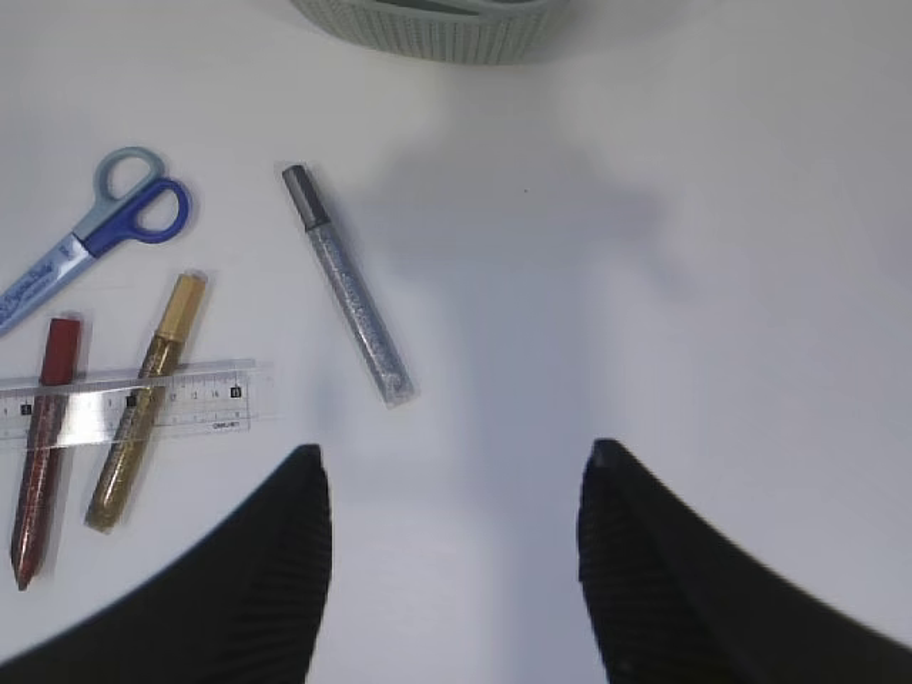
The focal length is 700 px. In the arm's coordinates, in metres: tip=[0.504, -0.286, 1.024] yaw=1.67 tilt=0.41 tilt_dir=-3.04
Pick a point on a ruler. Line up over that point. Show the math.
Ruler: pixel (124, 399)
Going straight down, the gripper lands at: (443, 359)
Gap right in the picture ≈ -0.155 m
Gap up in the picture ≈ -0.018 m
Picture right, in the arm's axes = (cos(yaw), sin(yaw)) = (cos(1.67), sin(1.67)) = (-0.099, 0.995)
Picture up, in the arm's axes = (-sin(yaw), cos(yaw)) = (-0.995, -0.099)
Move = gap right · picture right + gap up · picture up = -0.155 · (-0.099, 0.995) + (-0.018) · (-0.995, -0.099) = (0.033, -0.152) m
Target = tip + move = (0.504, -0.286) + (0.033, -0.152) = (0.537, -0.438) m
Length of the move = √(0.033² + (-0.152)²) = 0.156 m
Lined up before moving (within 0.02 m)? 0.156 ≥ 0.02, so no
